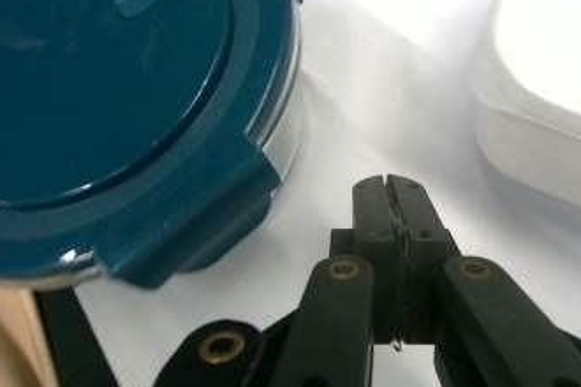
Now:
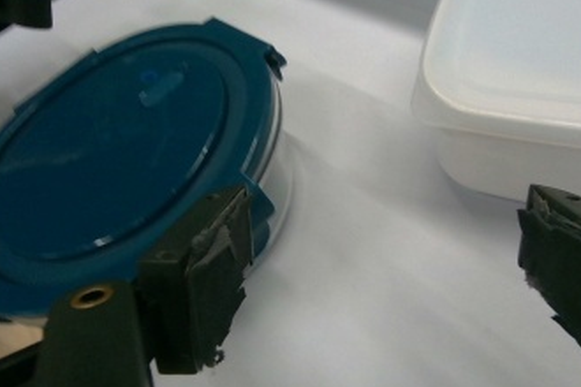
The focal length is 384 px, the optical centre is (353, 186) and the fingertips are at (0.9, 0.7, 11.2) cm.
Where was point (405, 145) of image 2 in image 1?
[437, 106]
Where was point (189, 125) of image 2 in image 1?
[182, 52]
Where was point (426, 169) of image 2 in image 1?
[457, 140]
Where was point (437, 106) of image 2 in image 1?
[499, 81]
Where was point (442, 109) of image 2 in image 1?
[507, 88]
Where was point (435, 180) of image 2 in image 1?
[466, 155]
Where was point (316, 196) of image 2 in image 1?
[324, 150]
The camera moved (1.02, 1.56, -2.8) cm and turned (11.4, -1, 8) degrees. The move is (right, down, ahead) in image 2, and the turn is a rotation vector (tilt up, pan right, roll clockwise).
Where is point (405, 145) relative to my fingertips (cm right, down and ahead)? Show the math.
Same point in image 1: (437, 106)
Lens distortion: small
Corrected for the turn = (437, 106) rotated by (-11.4, 1, -8) degrees = (435, 172)
Parallax in x = 435 - 405 = 30 px
Pixels from centre = 435 - 353 = 82 px
Depth = (focal length * move right - pixels from centre * move ahead) / parallax = (384 * 1.02 - 82 * (-2.8)) / 30 = (391.68 - (-229.6)) / 30 = 621.28 / 30 = 20.7 cm
Right of the camera = (x - centre x) * depth / focal length = (405 - 353) * 20.7 / 384 = 2.8 cm
Down from the camera = (y - centre y) * depth / focal length = (145 - 186) * 20.7 / 384 = -2.2 cm
From the fingertips = (right, down, depth) - fingertips = (2.8, -2.2, 20.7) - (0.9, 0.7, 11.2) = (1.9, -2.9, 9.5) cm
Between the fingers? no
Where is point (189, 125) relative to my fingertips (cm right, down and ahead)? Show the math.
Same point in image 1: (182, 52)
Lens distortion: small
Corrected for the turn = (182, 52) rotated by (-11.4, 1, -8) degrees = (186, 157)
Parallax in y = 157 - 125 = 32 px
Pixels from centre = 157 - 186 = -29 px
Depth = (focal length * move down - pixels from centre * move ahead) / parallax = (384 * 1.56 - (-29) * (-2.8)) / 32 = (599.04 - 81.2) / 32 = 517.84 / 32 = 16.2 cm
Right of the camera = (x - centre x) * depth / focal length = (189 - 353) * 16.2 / 384 = -6.9 cm
Down from the camera = (y - centre y) * depth / focal length = (125 - 186) * 16.2 / 384 = -2.6 cm
From the fingertips = (right, down, depth) - fingertips = (-6.9, -2.6, 16.2) - (0.9, 0.7, 11.2) = (-7.8, -3.3, 5.0) cm
Between the fingers? no
